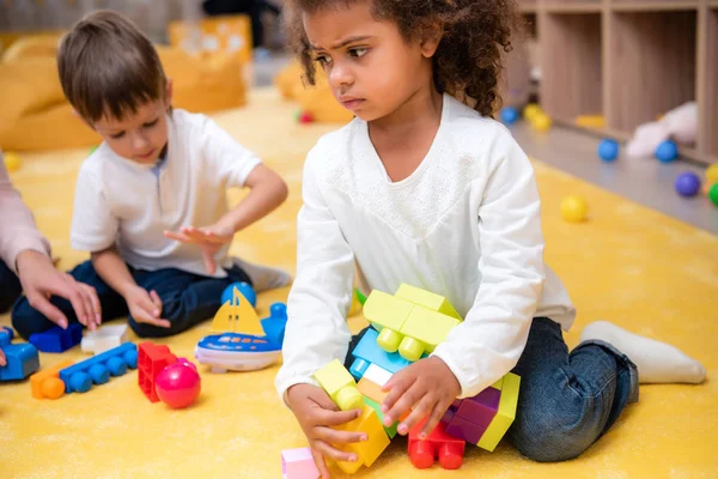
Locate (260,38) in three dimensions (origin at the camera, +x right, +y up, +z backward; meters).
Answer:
(-0.67, 1.36, -5.50)

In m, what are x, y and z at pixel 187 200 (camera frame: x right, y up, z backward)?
(-0.30, 0.07, -1.41)

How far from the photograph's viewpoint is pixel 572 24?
2934 mm

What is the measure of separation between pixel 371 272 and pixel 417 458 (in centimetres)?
25

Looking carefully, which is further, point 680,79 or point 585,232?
point 680,79

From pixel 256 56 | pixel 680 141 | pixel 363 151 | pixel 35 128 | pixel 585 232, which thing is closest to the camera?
pixel 363 151

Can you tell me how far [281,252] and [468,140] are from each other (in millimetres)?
844

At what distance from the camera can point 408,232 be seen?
99cm

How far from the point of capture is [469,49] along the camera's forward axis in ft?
3.22

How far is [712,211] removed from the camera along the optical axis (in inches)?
70.4

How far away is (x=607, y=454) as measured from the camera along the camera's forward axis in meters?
0.91

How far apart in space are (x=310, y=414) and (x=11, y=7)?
4645 millimetres

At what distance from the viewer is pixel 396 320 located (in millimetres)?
919

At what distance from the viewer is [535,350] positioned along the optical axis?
99cm

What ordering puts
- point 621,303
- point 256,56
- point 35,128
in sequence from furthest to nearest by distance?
point 256,56 → point 35,128 → point 621,303

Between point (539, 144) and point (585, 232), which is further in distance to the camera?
point (539, 144)

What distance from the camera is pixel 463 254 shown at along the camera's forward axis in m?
1.00

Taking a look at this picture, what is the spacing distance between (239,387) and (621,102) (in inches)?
73.4

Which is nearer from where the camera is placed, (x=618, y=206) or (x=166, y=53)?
(x=618, y=206)

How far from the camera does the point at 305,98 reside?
10.5 feet

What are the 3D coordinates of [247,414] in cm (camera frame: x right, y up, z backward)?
(-15, -23, -106)

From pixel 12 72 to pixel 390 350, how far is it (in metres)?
2.55

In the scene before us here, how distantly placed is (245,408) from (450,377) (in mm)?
340
